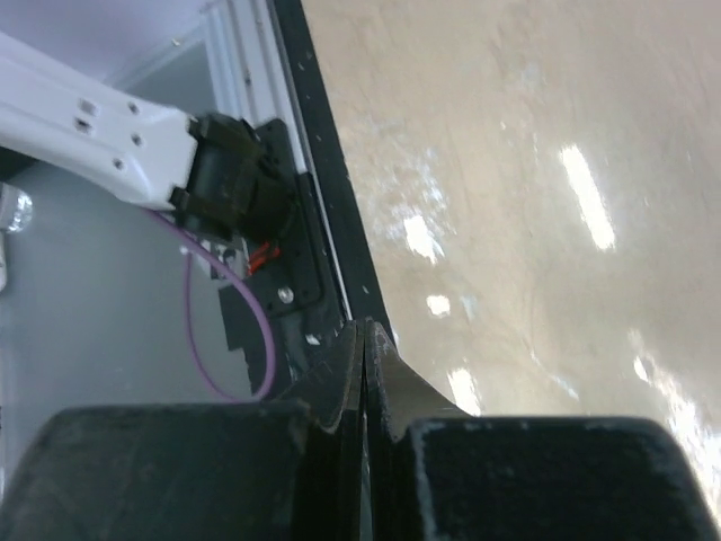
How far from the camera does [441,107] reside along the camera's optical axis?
1.295 feet

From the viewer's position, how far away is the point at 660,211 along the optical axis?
31.3 cm

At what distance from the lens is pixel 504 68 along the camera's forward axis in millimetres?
376

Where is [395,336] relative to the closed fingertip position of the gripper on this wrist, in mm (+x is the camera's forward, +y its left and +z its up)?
(231, -24, -32)

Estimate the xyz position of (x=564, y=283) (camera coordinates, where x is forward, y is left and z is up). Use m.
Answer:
(0.332, -0.147, -0.004)

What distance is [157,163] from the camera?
28.1cm

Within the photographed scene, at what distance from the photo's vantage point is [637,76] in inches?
13.10

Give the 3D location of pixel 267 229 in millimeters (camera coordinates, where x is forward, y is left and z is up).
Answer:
(407, 94, 44)

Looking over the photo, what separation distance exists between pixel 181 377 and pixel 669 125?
1.606 feet

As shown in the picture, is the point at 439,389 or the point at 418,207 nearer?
the point at 439,389

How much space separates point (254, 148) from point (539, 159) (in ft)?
0.73

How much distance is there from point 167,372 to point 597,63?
0.50m

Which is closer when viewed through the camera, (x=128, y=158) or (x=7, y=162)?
(x=128, y=158)

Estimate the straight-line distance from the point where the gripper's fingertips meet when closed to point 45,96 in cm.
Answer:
21.8

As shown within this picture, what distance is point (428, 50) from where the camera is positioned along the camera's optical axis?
0.41 m

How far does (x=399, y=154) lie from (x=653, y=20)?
0.22m

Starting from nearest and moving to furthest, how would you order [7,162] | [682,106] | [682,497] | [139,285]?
[682,497], [682,106], [139,285], [7,162]

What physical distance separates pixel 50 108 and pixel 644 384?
0.40 metres

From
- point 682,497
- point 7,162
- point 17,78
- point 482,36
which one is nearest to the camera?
point 682,497

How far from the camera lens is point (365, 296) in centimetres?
39.7

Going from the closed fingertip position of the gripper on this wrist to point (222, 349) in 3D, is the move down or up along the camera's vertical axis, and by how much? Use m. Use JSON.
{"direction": "down", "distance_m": 0.055}

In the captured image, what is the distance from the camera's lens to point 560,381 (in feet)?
1.06

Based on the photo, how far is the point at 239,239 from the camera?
17.44 inches

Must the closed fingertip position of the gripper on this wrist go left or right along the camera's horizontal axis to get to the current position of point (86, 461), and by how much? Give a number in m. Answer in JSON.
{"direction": "left", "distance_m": 0.019}

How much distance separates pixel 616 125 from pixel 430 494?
37.7 centimetres

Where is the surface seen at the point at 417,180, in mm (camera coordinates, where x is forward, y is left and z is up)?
(394, -42, 86)
